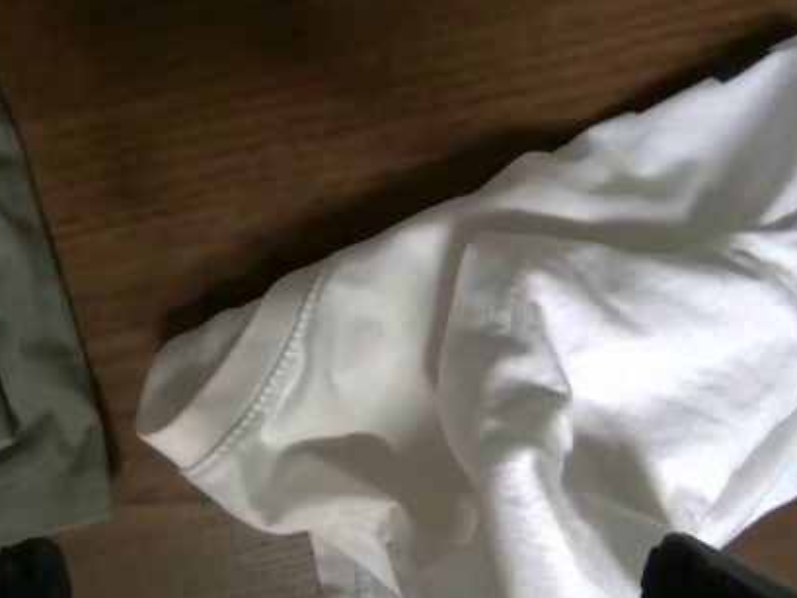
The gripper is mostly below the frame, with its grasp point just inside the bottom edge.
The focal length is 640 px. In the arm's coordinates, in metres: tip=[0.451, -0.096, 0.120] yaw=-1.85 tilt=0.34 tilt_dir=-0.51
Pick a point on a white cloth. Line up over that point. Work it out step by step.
White cloth: pixel (573, 373)
Where the gripper would land: (331, 414)
Error right in the image ~ 0.066 m
Error up in the image ~ 0.016 m
Image right, in the arm's axes = (cos(yaw), sin(yaw)) = (cos(-1.85), sin(-1.85)) = (-0.276, -0.961)
Image up, in the arm's axes = (-sin(yaw), cos(yaw)) = (0.961, -0.276)
Move = error right * image right + error up * image up = 0.066 * (-0.276, -0.961) + 0.016 * (0.961, -0.276) = (-0.003, -0.068) m
Target = tip + move = (0.451, -0.096) + (-0.003, -0.068) = (0.448, -0.164) m
Length of the move = sqrt((-0.003)**2 + (-0.068)**2) = 0.068 m
Already lined up (within 0.02 m)? 0.068 >= 0.02, so no
